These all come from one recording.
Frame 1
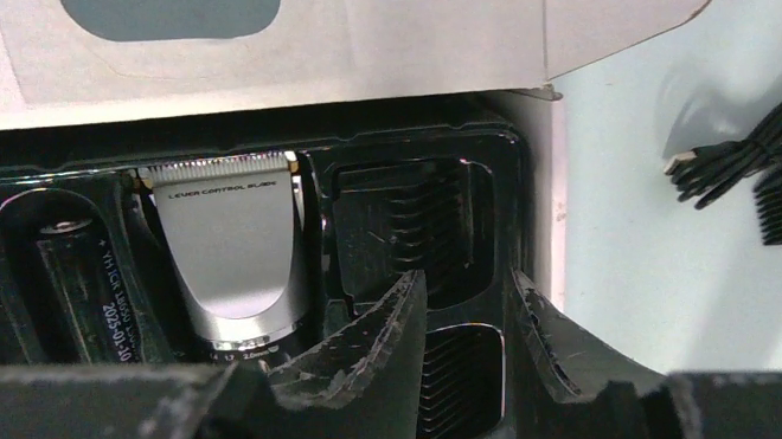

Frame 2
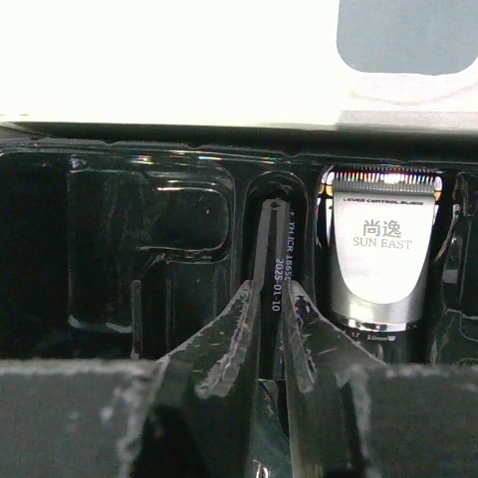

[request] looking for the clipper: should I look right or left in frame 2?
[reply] right
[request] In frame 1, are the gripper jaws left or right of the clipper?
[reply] right
